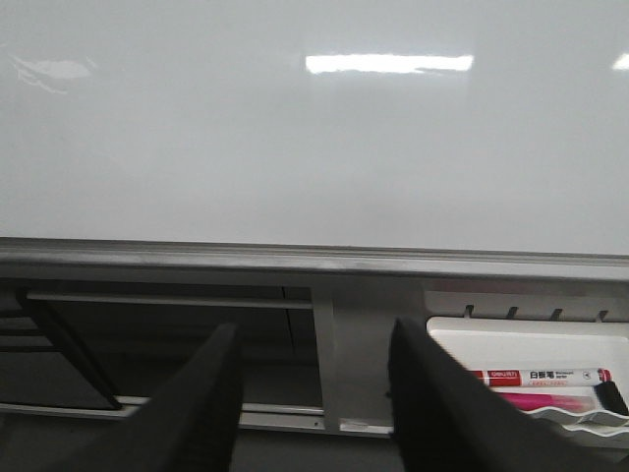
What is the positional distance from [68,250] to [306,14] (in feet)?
0.832

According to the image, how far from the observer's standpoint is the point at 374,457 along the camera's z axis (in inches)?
40.97

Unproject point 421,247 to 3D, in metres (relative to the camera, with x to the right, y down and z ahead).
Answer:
(0.075, 0.016, 0.351)

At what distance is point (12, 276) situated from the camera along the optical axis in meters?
0.444

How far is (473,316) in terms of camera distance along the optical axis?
463 mm

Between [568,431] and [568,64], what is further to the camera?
[568,431]

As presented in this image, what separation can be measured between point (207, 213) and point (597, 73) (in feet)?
0.899

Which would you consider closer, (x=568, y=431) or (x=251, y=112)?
(x=251, y=112)

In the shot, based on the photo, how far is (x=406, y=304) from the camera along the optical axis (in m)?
0.453

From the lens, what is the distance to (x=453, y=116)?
0.317 metres

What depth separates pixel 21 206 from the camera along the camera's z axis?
37.5 centimetres

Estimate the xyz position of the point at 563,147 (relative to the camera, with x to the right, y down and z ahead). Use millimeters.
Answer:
(159, -51, 314)

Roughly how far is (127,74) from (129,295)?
23.4 cm

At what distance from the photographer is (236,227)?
0.361m

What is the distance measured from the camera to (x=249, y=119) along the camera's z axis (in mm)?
334

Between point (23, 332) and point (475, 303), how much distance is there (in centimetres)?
48.5

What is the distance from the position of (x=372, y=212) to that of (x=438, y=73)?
0.337ft

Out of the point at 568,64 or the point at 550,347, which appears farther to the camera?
the point at 550,347

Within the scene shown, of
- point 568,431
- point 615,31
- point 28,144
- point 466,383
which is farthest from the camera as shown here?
point 568,431

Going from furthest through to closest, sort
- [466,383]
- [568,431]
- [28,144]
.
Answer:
[568,431] > [28,144] > [466,383]

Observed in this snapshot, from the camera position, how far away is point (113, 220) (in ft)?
1.217

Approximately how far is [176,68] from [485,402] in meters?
0.311

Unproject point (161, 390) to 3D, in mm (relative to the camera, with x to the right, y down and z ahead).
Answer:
(-27, 28, 83)
